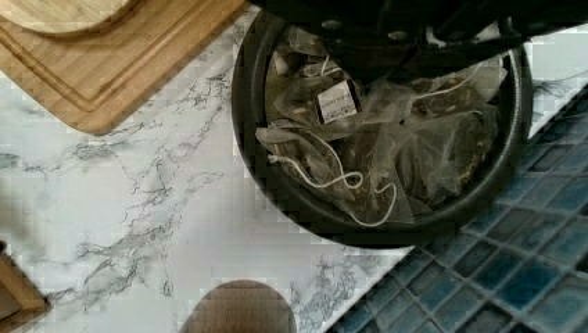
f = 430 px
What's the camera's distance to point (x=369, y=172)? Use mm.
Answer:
215
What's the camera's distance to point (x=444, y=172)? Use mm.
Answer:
217
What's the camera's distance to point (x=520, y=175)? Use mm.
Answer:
345
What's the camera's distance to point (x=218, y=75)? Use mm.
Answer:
359
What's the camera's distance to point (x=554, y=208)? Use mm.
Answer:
272
